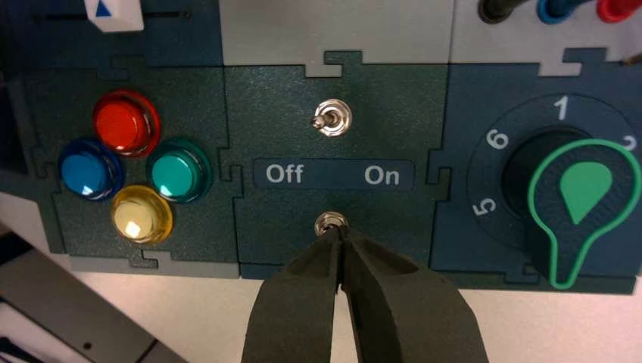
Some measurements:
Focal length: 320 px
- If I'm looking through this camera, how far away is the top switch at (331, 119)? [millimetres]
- 145 mm
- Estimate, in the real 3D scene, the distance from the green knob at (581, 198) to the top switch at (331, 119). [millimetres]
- 105 mm
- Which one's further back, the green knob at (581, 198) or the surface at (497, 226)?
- the surface at (497, 226)
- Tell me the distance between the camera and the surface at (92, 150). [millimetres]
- 154 mm
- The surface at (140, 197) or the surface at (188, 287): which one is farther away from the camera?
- the surface at (188, 287)
